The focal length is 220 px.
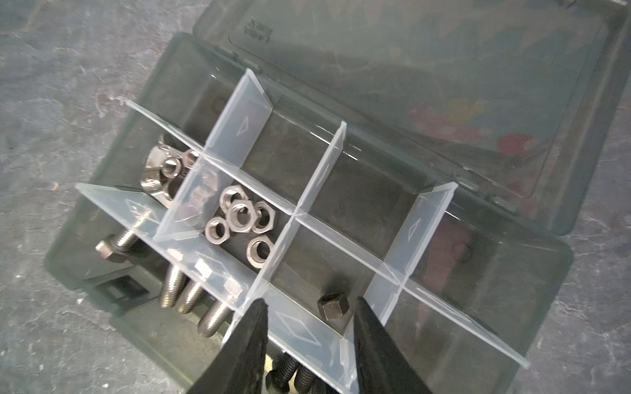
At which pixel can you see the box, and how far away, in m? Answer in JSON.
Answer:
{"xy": [532, 290], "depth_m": 0.132}

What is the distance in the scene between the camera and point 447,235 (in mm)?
174

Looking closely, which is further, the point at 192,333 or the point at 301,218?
the point at 192,333

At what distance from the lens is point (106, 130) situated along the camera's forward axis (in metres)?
0.227

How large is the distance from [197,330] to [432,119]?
0.257 metres

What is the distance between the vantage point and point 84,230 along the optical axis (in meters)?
0.176

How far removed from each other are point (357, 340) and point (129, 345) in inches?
9.02

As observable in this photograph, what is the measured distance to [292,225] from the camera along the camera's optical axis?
14.7cm

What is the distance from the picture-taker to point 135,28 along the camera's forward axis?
0.771 ft

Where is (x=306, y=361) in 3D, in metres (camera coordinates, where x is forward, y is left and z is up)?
(0.125, 0.002, -0.092)

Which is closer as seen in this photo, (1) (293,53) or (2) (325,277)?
(2) (325,277)

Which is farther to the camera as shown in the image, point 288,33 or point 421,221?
point 288,33

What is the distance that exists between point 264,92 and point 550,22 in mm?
241

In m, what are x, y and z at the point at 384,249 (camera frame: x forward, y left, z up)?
(0.179, -0.060, -0.046)

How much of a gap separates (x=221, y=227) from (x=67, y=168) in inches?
7.17

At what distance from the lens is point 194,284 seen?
180mm

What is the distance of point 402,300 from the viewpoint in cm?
17.5

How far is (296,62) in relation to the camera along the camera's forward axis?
204mm
